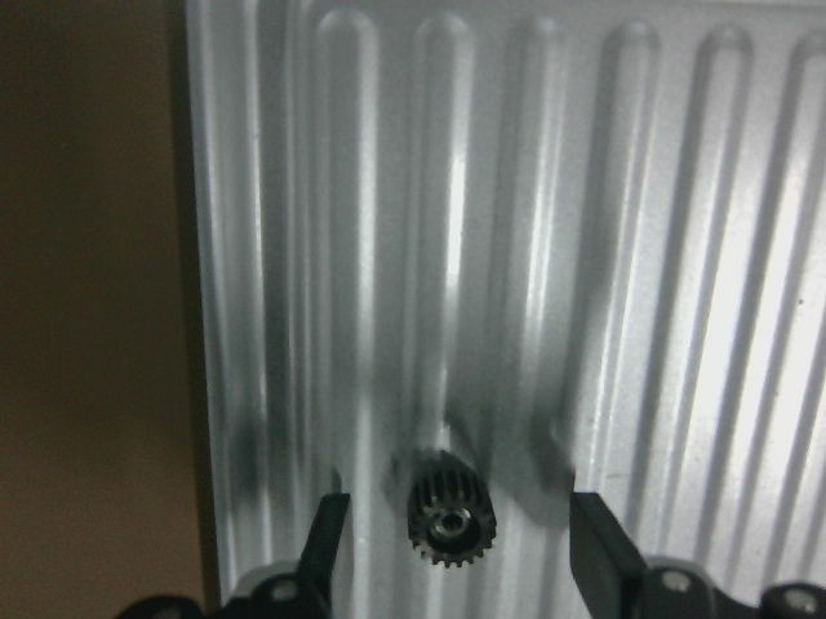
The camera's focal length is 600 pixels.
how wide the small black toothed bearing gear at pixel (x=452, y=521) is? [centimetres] About 2.0 centimetres
